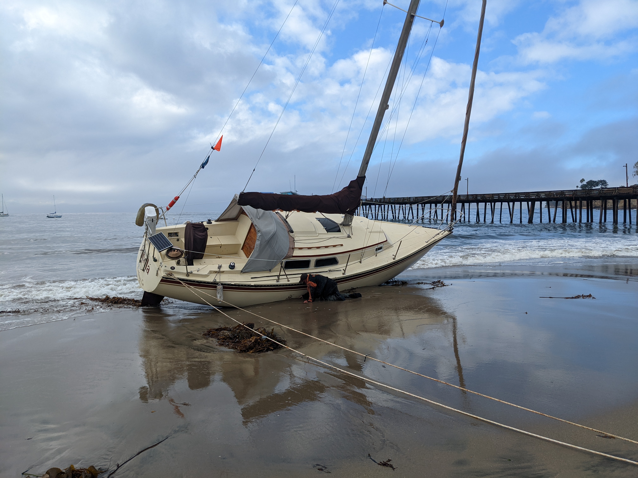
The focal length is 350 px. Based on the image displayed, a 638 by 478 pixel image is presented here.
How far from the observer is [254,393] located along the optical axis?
4562 millimetres

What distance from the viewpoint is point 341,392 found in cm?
456

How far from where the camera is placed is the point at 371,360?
18.6 ft

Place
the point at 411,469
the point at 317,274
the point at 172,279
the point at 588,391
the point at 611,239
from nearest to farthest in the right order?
the point at 411,469 < the point at 588,391 < the point at 172,279 < the point at 317,274 < the point at 611,239

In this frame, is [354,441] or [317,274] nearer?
[354,441]

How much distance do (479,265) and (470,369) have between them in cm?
1324

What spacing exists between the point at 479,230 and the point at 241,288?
1437 inches

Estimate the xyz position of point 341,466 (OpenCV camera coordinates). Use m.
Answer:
(0.21, 2.08, 3.17)

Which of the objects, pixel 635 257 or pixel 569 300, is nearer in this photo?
pixel 569 300

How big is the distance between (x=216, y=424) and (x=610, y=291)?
1185 centimetres

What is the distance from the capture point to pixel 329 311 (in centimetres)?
889

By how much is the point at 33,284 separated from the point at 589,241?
31.6 meters

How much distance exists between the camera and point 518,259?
60.2ft

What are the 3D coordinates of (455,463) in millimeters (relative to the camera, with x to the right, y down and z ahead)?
(1261, 2076, 3215)

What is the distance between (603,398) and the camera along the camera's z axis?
169 inches

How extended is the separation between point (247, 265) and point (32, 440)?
238 inches

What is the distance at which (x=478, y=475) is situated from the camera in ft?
10.1

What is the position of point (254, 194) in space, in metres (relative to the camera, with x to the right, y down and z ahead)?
(-1.73, -1.21, 9.39)

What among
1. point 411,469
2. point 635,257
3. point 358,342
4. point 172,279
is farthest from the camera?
point 635,257

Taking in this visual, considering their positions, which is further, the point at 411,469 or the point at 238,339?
the point at 238,339

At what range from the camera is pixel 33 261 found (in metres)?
18.3

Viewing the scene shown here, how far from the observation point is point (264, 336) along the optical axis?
643 cm

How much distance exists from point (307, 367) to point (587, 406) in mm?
3597
